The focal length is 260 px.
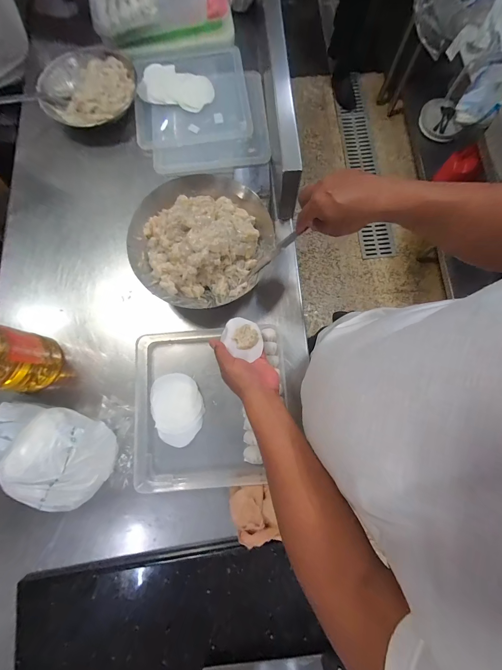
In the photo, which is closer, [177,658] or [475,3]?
[177,658]

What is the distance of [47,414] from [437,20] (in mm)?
1933

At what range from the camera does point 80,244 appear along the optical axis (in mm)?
618

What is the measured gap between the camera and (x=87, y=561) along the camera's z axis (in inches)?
18.74

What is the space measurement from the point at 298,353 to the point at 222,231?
0.982 ft

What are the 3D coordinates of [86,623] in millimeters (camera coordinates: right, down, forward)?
(-278, 486, 437)

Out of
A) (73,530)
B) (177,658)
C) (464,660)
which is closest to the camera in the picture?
(464,660)

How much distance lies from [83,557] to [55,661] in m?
0.144

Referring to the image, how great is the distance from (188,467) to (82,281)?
0.476m

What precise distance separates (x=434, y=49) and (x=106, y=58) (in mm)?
1396

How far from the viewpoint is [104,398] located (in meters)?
0.519

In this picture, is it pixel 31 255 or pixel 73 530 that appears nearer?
pixel 73 530

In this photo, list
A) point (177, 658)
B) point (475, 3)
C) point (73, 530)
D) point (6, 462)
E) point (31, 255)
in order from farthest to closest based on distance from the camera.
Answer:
point (475, 3), point (31, 255), point (73, 530), point (177, 658), point (6, 462)

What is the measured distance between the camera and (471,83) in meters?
1.010

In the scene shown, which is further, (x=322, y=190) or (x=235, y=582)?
(x=235, y=582)

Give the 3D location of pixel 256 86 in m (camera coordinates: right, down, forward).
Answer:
(0.016, -0.677, 0.706)

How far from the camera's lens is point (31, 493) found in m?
0.403

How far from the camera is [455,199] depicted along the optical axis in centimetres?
31.8

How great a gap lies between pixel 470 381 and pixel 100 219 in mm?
768

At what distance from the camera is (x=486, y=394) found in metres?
0.171

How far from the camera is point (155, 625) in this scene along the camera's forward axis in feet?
1.445

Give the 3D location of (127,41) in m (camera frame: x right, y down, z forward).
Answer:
(-0.316, -0.751, 0.663)

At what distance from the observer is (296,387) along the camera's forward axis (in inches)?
22.62
